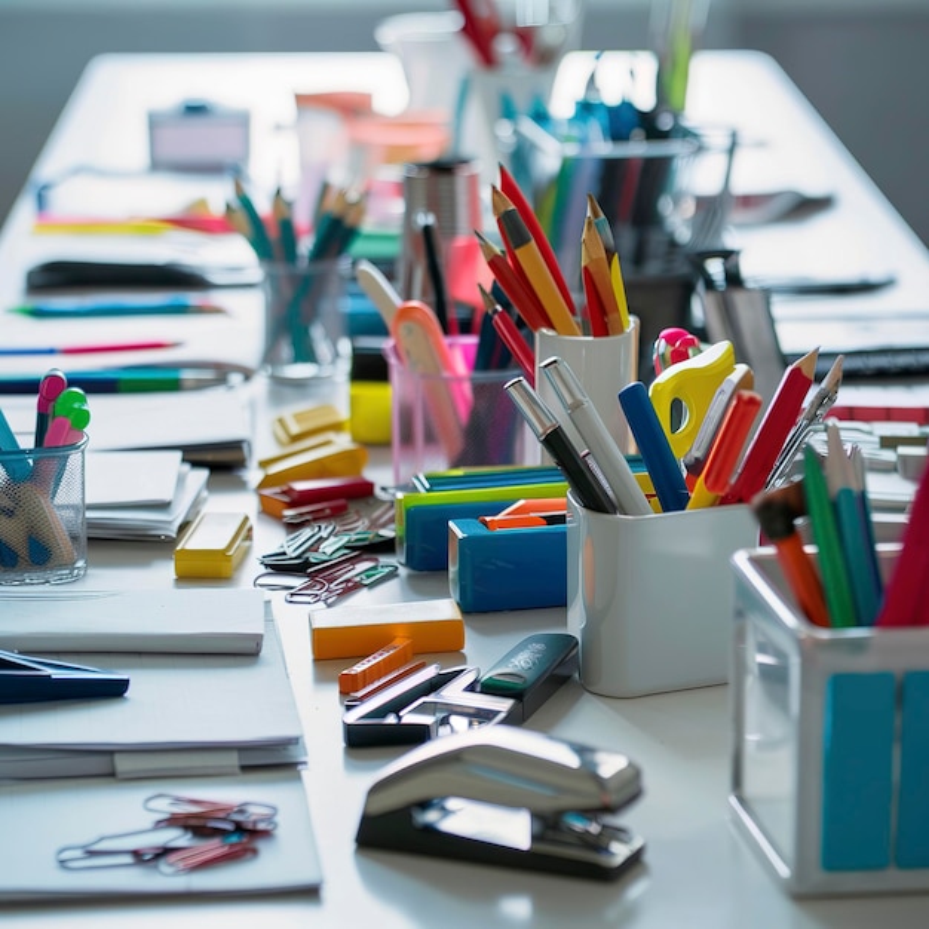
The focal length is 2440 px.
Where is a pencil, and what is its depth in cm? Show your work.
Pixel: (827, 542)
Opposite edges: (808, 445), (846, 627)
Size in the image = √((846 - 808)² + (627 - 445)²) = 186 px
True size ≈ 7.4 cm
Depth = focal length × true size / size in the image = 2440 × 7.4 / 186 = 97.1 cm
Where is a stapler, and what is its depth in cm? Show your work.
Pixel: (506, 803)
Opposite edges: (367, 797), (637, 797)
Size in the image = 637 - 367 = 270 px
True size ≈ 10.9 cm
Depth = focal length × true size / size in the image = 2440 × 10.9 / 270 = 98.5 cm
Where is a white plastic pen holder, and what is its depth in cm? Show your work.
Pixel: (653, 597)
Opposite edges: (613, 696), (689, 511)
Size in the image = √((689 - 613)² + (696 - 511)²) = 200 px
True size ≈ 9.3 cm
Depth = focal length × true size / size in the image = 2440 × 9.3 / 200 = 113.5 cm
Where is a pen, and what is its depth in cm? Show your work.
Pixel: (119, 307)
Opposite edges: (9, 310), (221, 307)
Size in the image = √((221 - 9)² + (310 - 307)²) = 212 px
True size ≈ 16.4 cm
Depth = focal length × true size / size in the image = 2440 × 16.4 / 212 = 188.8 cm
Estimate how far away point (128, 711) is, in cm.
109.2
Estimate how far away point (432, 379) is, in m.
1.412
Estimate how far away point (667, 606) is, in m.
1.129
